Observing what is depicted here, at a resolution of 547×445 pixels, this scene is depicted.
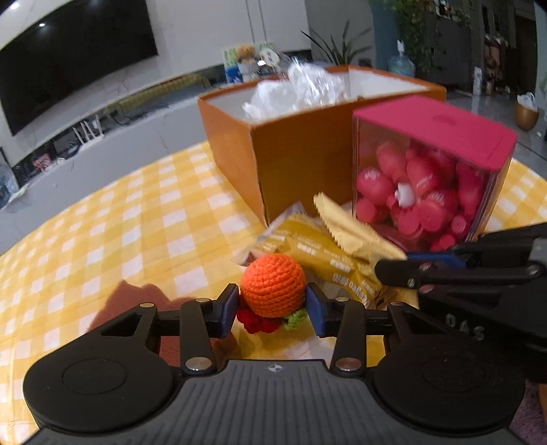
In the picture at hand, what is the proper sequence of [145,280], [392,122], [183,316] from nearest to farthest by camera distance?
[183,316] → [392,122] → [145,280]

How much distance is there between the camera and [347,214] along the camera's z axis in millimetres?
170

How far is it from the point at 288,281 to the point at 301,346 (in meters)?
0.061

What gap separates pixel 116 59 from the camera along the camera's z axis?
108.6 centimetres

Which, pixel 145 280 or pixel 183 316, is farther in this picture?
pixel 145 280

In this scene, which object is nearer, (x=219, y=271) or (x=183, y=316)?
(x=183, y=316)

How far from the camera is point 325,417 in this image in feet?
0.148

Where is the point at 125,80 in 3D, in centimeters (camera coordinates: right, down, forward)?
(-98.9, -98.5, 126.9)

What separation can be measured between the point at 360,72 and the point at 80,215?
55.6 cm

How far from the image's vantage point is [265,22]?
141.0cm

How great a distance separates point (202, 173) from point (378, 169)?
265 mm

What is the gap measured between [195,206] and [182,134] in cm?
136.9

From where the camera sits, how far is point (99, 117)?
51.17 inches

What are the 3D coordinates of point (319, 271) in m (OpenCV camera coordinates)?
(0.029, 0.028, 0.166)

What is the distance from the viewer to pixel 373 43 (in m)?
1.802

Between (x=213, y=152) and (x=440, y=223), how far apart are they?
0.312 meters

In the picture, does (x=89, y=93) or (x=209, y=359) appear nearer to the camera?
(x=209, y=359)

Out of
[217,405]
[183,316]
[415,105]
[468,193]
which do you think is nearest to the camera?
[217,405]

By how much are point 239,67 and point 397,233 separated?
1.741 metres

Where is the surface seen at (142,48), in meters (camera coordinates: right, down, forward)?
(-0.824, -1.119, 1.125)

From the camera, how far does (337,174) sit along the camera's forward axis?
0.245m

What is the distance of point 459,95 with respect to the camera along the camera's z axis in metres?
2.039

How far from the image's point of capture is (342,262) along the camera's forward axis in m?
0.161
